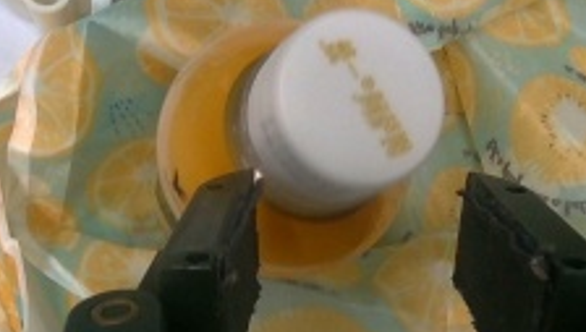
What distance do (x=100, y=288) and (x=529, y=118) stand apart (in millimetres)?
171

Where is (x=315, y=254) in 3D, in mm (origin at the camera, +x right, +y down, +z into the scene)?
(5, 21, 130)

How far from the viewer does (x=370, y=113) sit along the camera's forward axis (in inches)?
4.22

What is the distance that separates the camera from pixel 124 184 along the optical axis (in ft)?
0.747

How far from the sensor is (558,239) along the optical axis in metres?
0.079

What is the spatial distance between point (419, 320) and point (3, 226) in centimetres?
14.0

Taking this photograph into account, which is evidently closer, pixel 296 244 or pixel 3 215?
pixel 296 244

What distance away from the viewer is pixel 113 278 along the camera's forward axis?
0.190 meters

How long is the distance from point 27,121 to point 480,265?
15.8 cm

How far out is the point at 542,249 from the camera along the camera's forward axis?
7.6cm

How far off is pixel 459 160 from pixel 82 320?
21.4cm

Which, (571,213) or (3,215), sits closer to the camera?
(3,215)

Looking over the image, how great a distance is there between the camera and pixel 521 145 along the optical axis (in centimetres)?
22.2

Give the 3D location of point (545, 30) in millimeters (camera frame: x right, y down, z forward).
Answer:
(108, -58, 243)

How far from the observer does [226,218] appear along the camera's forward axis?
0.283ft

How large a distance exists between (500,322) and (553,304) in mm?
15

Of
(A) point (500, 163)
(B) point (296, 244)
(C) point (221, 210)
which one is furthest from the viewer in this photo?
(A) point (500, 163)

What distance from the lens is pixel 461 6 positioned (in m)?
0.222

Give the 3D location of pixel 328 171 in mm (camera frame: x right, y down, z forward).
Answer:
(7, 1, 105)

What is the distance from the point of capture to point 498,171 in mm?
229

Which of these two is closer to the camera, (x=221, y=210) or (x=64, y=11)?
(x=221, y=210)

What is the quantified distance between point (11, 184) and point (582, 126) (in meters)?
0.209

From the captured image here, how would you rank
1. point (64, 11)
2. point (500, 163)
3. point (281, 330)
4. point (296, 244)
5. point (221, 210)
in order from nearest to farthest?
point (221, 210) < point (296, 244) < point (281, 330) < point (64, 11) < point (500, 163)
